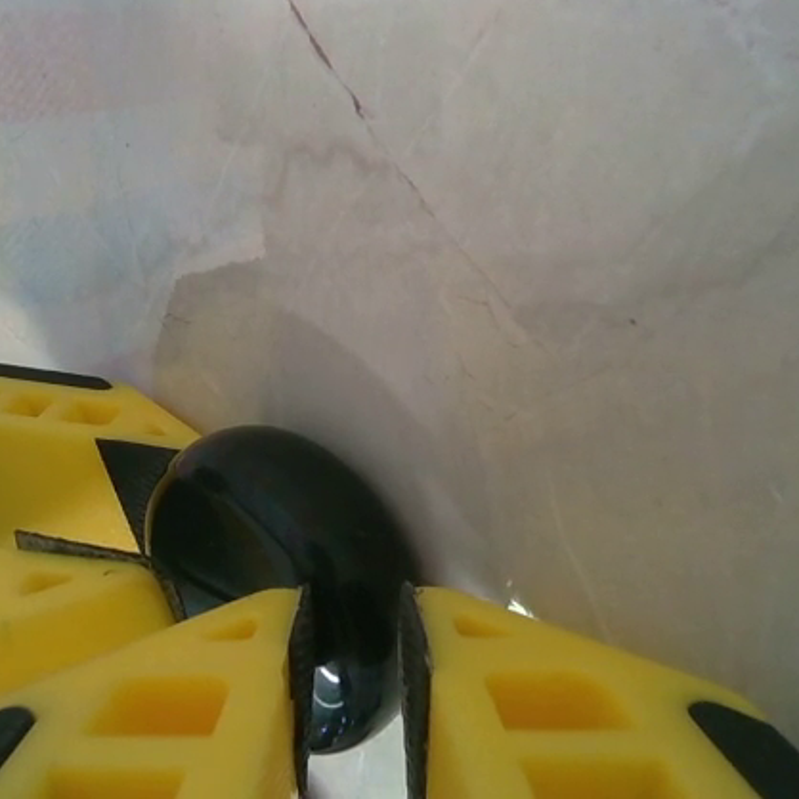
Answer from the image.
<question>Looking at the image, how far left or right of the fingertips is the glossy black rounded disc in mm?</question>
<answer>13 millimetres left</answer>
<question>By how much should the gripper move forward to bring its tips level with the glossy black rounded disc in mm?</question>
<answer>12 millimetres</answer>
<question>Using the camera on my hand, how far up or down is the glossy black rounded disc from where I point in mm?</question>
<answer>8 millimetres up</answer>
